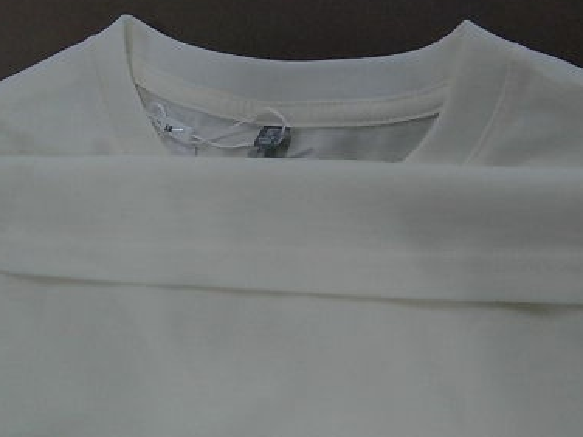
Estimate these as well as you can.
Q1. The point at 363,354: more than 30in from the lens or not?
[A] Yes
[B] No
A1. B

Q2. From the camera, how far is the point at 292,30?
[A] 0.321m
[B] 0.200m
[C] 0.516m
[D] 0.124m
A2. A

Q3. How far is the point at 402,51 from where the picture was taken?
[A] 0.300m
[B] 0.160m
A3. A

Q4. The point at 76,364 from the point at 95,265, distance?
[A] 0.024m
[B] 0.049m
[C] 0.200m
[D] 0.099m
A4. B

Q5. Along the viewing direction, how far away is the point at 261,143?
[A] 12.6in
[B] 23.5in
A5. A

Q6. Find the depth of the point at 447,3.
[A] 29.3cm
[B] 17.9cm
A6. A

